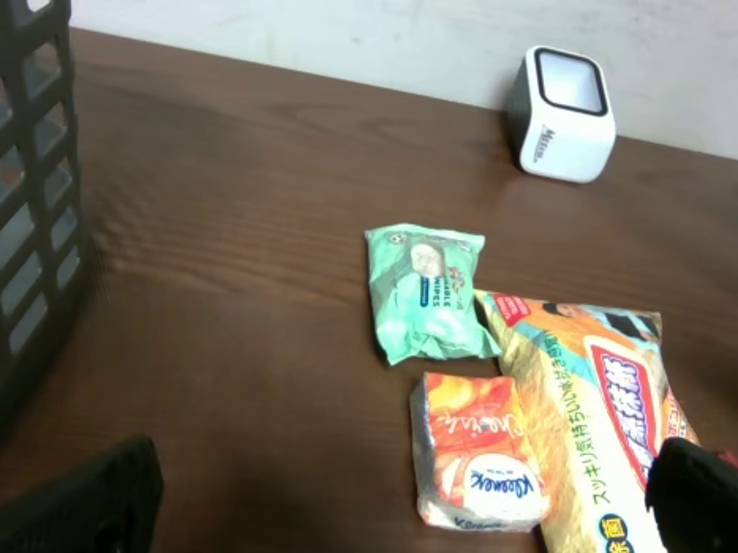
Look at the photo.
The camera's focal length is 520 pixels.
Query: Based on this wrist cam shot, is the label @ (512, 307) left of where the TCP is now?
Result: No
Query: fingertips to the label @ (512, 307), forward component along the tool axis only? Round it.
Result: 21 centimetres
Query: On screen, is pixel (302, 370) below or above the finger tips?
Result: Above
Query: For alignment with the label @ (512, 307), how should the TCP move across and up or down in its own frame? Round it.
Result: Right by 7 centimetres and down by 8 centimetres
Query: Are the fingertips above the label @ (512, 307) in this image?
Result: No
